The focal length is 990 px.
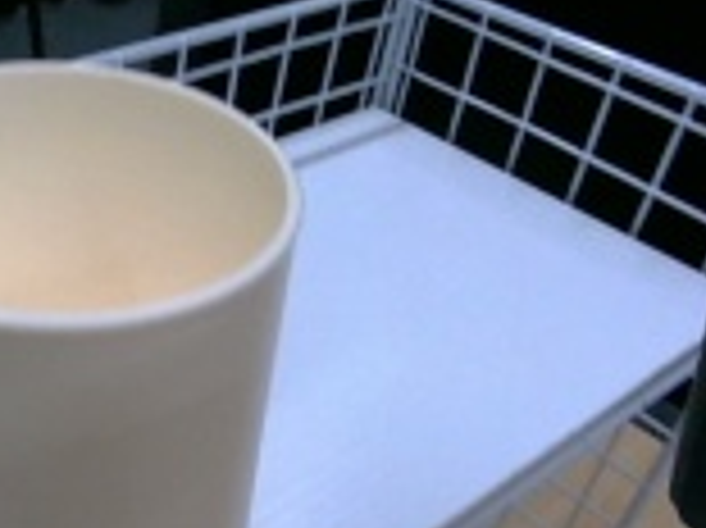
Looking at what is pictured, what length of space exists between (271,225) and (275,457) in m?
0.087

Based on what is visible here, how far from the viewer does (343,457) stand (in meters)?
0.245

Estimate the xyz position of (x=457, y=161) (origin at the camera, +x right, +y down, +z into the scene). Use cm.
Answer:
(3.5, -3.7, 38.0)

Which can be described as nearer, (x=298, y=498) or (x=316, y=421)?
(x=298, y=498)

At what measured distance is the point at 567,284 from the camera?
327mm

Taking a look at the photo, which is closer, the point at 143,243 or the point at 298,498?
the point at 143,243

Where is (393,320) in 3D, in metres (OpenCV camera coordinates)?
(0.010, 0.017, 0.294)

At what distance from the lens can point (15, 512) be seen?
0.143 m

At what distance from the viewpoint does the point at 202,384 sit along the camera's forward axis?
5.73 inches

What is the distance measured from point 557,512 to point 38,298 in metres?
0.385

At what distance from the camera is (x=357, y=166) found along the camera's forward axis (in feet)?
1.197

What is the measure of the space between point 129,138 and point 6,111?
2.5 centimetres

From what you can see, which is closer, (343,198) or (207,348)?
(207,348)

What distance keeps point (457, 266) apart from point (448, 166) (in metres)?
0.064

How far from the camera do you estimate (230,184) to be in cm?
18.4

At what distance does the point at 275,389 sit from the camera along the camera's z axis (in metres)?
0.259

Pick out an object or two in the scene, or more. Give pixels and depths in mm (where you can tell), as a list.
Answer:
- wire rack (521, 275)
- cream cup (47, 352): 127 mm

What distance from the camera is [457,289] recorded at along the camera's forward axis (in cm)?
31.3
